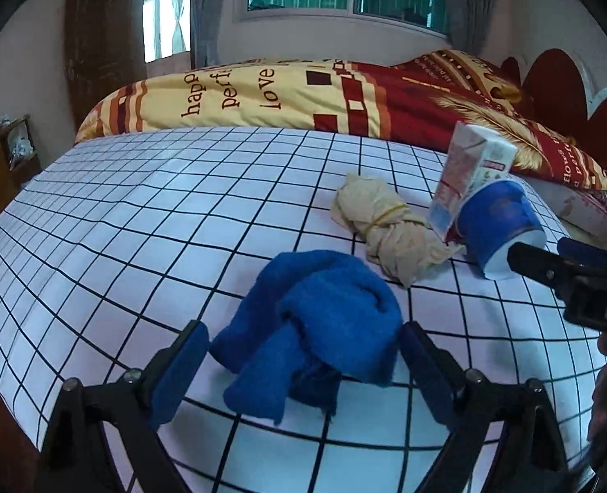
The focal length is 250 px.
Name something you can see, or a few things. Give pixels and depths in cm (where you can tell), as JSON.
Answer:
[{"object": "crumpled blue cloth", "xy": [313, 327], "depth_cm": 9.2}, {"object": "white carton", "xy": [468, 180], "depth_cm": 16.6}, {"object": "checked bed sheet", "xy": [145, 221], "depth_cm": 21.9}, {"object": "rubber band", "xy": [379, 220]}, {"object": "dark red headboard", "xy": [571, 82]}]

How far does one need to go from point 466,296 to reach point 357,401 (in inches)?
4.76

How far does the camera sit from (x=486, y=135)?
140mm

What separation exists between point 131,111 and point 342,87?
512mm

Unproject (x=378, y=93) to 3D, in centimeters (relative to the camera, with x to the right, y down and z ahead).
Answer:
(13.9, -28.5, 38.7)

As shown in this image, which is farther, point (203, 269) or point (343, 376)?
point (203, 269)

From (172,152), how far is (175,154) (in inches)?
0.57

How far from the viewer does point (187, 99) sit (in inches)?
17.24

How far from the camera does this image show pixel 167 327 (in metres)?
0.140

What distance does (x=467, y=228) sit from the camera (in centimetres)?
17.7

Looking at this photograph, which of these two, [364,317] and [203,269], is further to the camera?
[203,269]

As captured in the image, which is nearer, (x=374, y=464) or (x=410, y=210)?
(x=374, y=464)

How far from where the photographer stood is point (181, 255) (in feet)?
0.614

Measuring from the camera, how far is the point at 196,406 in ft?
0.348

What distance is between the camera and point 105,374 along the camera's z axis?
0.108 m

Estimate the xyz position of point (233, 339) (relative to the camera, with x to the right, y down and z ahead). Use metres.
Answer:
(-0.034, 0.045, 0.113)

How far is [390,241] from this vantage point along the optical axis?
0.167m

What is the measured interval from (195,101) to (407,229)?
507mm
